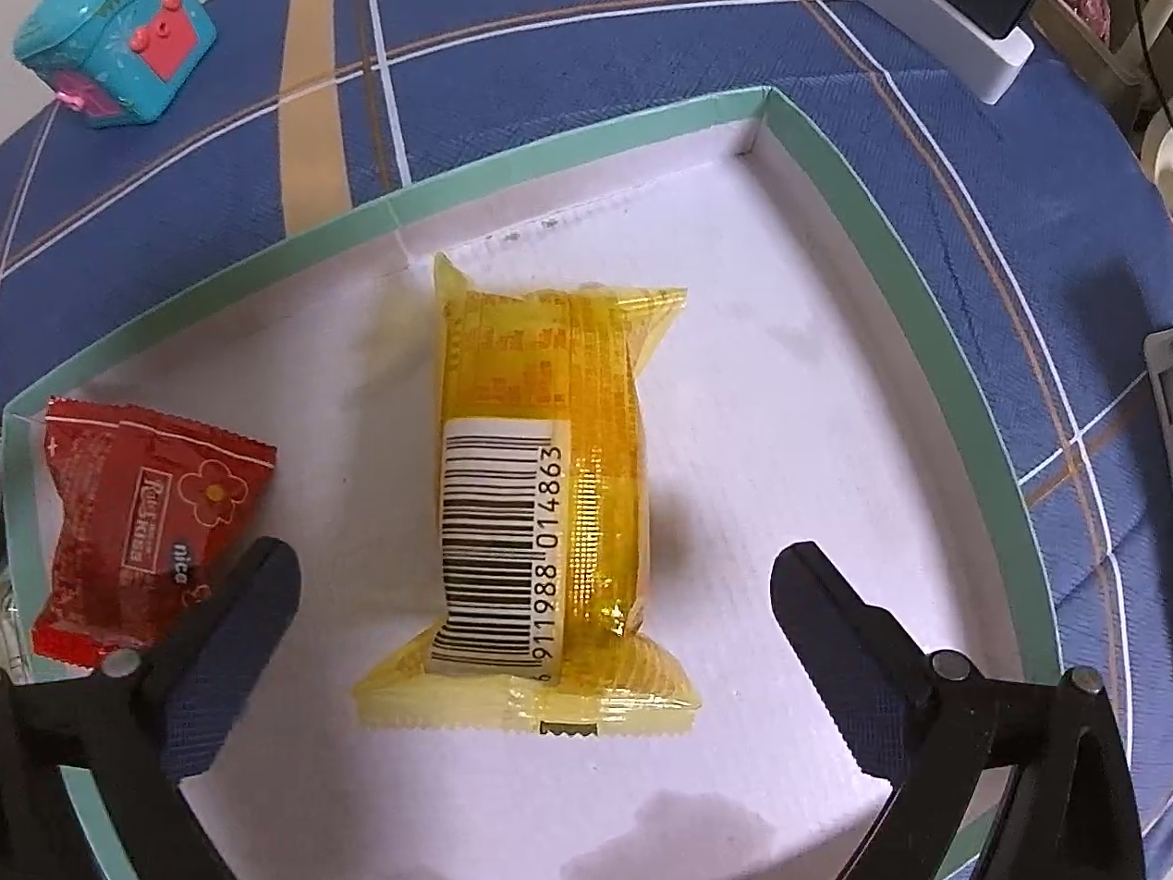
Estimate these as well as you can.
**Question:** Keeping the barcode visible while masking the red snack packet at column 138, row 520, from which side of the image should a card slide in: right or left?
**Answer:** Left

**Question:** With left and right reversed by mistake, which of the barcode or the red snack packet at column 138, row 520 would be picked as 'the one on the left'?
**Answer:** The barcode

